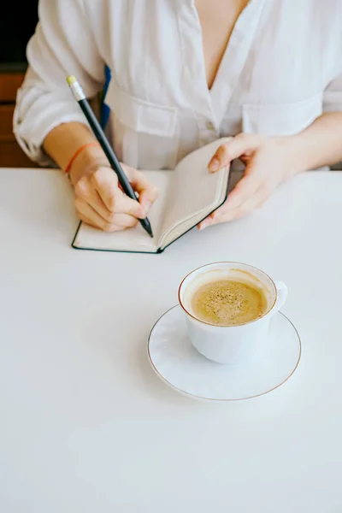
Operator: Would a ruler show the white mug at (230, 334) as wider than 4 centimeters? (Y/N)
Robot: Y
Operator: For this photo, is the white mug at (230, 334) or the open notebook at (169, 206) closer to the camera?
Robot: The white mug is closest.
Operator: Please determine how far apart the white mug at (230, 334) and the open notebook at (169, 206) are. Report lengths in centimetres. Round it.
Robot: Roughly 26 centimeters.
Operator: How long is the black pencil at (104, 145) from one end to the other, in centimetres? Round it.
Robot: Roughly 18 centimeters at its longest.
